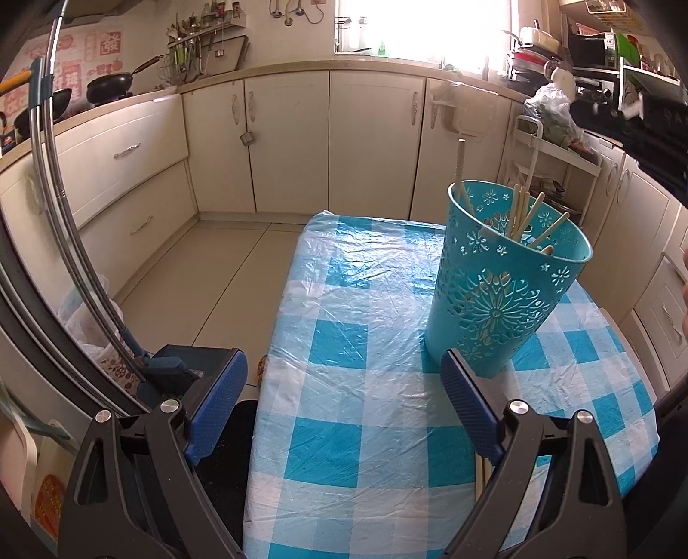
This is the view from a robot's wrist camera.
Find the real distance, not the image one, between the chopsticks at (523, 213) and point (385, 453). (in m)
Looks like 0.241 metres.

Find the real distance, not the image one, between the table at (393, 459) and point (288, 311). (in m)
Looks like 0.188 metres.

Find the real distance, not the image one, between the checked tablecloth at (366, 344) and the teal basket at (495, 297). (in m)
Looks like 0.142 metres.

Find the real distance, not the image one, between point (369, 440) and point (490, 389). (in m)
Looks like 0.145 metres.

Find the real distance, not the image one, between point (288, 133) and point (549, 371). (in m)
Looks like 1.139 metres.

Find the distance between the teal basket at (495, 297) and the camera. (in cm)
It's roughly 15.7 centimetres from the lens.

